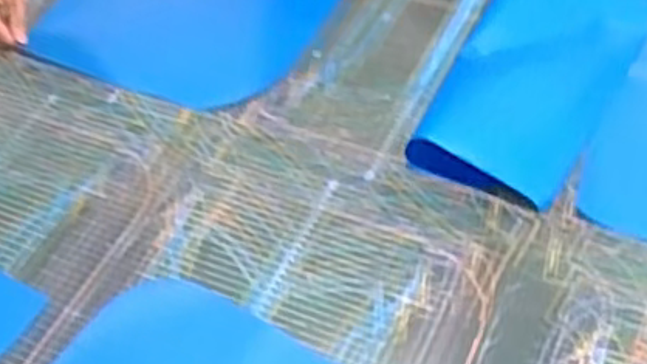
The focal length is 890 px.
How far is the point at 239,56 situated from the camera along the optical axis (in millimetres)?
1262

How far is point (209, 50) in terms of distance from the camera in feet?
4.171

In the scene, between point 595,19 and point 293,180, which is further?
point 595,19

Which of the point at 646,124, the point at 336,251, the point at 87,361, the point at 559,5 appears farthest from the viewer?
the point at 559,5

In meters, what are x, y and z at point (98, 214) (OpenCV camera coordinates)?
(-0.262, 0.038, 1.020)

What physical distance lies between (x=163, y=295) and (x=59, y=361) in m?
0.127

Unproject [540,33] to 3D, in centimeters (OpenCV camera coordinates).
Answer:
(28.8, -19.7, 122.1)

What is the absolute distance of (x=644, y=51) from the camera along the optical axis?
120.7cm

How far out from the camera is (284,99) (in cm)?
114.4

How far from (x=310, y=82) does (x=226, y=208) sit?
234 millimetres

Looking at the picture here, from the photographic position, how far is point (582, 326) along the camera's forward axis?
0.897 metres

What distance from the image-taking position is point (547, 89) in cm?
116.5

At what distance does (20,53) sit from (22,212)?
32.3 centimetres

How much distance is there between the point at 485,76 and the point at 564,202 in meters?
0.226

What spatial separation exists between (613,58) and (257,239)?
0.546 m

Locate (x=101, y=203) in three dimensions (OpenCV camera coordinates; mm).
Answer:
(-262, 26, 1035)

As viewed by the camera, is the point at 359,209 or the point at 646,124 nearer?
the point at 359,209

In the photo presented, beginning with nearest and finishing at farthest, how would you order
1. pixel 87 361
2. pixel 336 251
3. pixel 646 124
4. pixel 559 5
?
pixel 87 361 < pixel 336 251 < pixel 646 124 < pixel 559 5

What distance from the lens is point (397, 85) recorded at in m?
1.155

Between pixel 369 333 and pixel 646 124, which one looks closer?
pixel 369 333

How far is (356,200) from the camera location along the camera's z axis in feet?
3.348

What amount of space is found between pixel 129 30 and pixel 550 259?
0.691 m

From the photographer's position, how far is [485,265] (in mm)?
948
